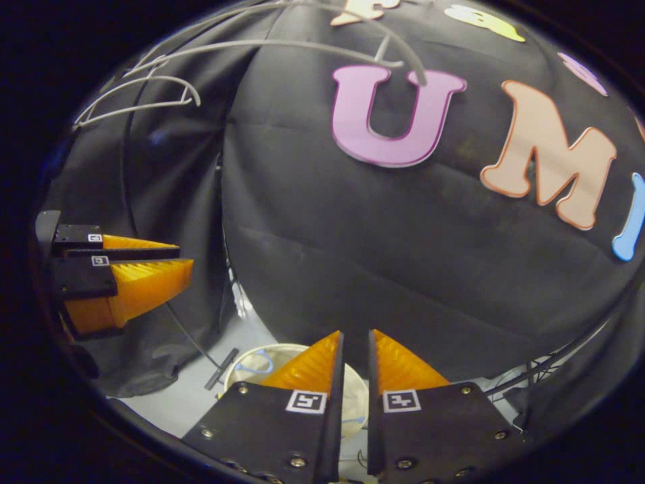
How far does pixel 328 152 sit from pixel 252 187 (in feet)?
0.986

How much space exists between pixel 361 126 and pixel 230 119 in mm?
506

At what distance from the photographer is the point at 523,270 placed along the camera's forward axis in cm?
32.9

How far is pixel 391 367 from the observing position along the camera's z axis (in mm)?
87

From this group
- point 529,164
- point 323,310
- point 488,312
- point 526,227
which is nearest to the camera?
point 529,164

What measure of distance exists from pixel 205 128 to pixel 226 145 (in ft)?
0.393

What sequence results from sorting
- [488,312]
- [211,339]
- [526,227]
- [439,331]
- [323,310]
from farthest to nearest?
[211,339], [323,310], [439,331], [488,312], [526,227]

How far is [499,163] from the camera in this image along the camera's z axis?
0.915 ft

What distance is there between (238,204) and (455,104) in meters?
0.723

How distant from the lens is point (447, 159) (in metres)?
0.347

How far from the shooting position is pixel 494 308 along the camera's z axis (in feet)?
1.327

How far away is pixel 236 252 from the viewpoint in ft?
2.729

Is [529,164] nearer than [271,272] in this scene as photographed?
Yes

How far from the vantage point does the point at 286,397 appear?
0.207 feet

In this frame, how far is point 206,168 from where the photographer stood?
675 mm

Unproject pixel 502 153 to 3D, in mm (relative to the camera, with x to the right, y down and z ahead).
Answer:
(328, -197, 265)

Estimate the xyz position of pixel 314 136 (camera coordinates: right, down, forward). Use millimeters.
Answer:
(-32, -306, 491)

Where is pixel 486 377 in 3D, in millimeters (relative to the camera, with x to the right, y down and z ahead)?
(657, 658, 527)

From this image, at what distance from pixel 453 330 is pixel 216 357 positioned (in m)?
1.146

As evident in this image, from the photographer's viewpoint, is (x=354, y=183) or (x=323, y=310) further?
(x=323, y=310)

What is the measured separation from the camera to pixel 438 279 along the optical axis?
18.41 inches

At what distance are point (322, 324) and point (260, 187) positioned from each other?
1.938 feet

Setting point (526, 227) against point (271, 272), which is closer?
point (526, 227)
